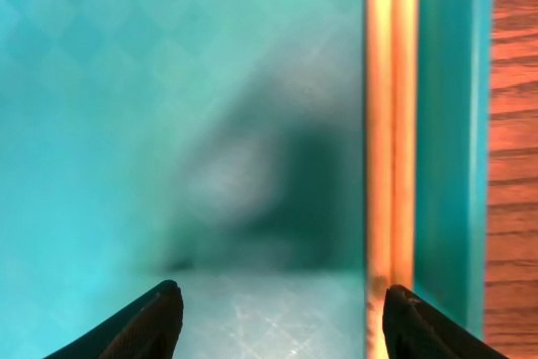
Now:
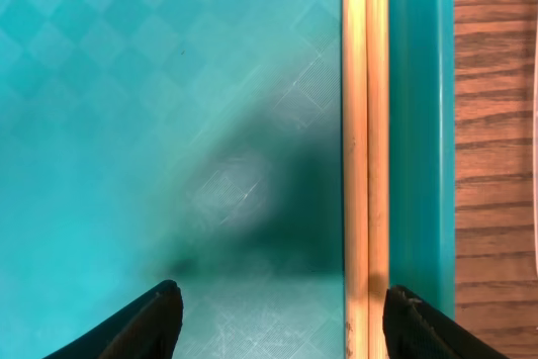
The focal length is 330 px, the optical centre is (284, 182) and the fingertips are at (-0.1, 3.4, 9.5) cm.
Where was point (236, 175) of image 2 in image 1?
[241, 156]
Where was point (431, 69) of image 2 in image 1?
[465, 31]
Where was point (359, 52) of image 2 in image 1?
[385, 13]
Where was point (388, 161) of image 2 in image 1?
[413, 133]
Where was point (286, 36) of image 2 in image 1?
out of view
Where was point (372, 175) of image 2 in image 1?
[397, 147]
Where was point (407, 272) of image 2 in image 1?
[431, 251]
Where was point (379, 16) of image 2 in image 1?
out of view
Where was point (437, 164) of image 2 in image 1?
[468, 135]
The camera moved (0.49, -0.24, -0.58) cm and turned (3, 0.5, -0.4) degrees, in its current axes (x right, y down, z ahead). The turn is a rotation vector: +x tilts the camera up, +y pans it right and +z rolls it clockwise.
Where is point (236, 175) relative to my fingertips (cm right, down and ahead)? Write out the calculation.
Match in image 1: (241, 156)
Lens distortion: small
Without the rotation = (241, 156) rotated by (-3, -0.5, 0.4) degrees = (238, 173)
Disparity in x = 238 − 236 = 2 px, too small to triangulate
Depth ≈ 11.1 cm
Right of the camera = (x − centre x) × depth / focal length = (236 − 284) × 11.1 / 330 = -1.6 cm
Down from the camera = (y − centre y) × depth / focal length = (175 − 182) × 11.1 / 330 = -0.2 cm
From the fingertips = (right, down, depth) − fingertips = (-1.6, -0.2, 11.1) − (-0.1, 3.4, 9.5) = (-1.5, -3.6, 1.6) cm
Between the fingers? no
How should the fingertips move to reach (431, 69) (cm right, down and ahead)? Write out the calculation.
Match in image 1: (465, 31)
Lens distortion: small
Without the rotation = (465, 31) rotated by (-3, -0.5, 0.4) degrees = (458, 53)
Disparity in x = 458 − 431 = 27 px
Pixels from centre = 458 − 284 = 174 px
Depth = (focal length × move right − pixels from centre × move ahead) / disparity = (330 × 0.49 − 174 × (-0.58)) / 27 = (161.7 − (-100.92)) / 27 = 262.62 / 27 = 9.7 cm
Right of the camera = (x − centre x) × depth / focal length = (431 − 284) × 9.7 / 330 = 4.3 cm
Down from the camera = (y − centre y) × depth / focal length = (69 − 182) × 9.7 / 330 = -3.3 cm
From the fingertips = (right, down, depth) − fingertips = (4.3, -3.3, 9.7) − (-0.1, 3.4, 9.5) = (4.4, -6.7, 0.2) cm
Between the fingers? no
